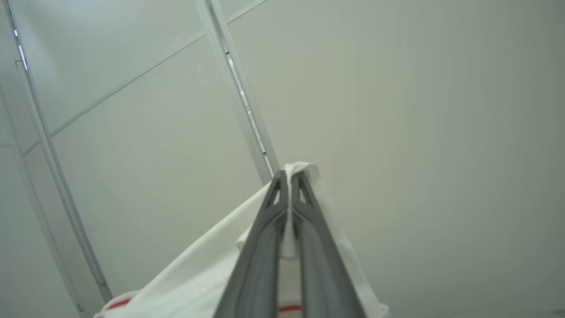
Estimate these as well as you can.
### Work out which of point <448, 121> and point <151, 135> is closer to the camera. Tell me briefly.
The closer one is point <448, 121>.

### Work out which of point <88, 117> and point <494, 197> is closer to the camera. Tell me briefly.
The closer one is point <494, 197>.

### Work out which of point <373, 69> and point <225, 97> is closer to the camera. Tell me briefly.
The closer one is point <373, 69>.

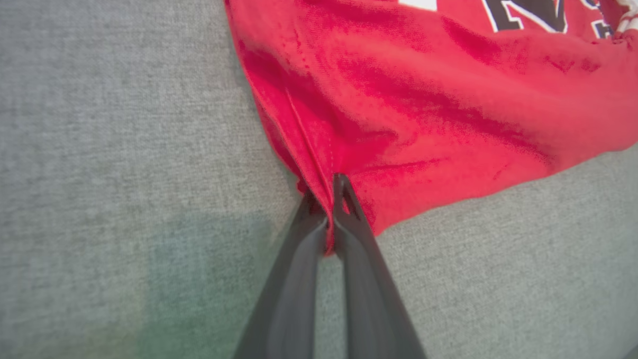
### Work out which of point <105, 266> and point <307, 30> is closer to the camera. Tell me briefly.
The closer one is point <105, 266>.

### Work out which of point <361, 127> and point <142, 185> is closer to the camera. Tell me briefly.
The closer one is point <142, 185>.

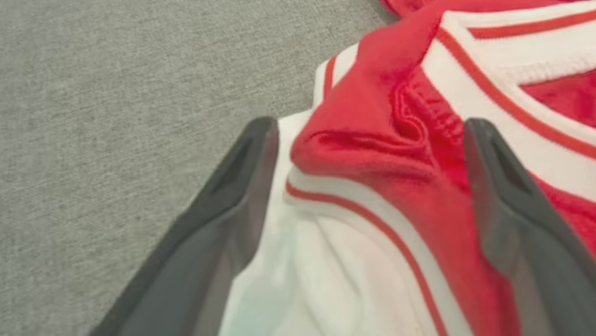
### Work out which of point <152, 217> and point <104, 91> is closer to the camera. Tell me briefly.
The closer one is point <152, 217>.

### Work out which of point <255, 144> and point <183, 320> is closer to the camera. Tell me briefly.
The closer one is point <183, 320>.

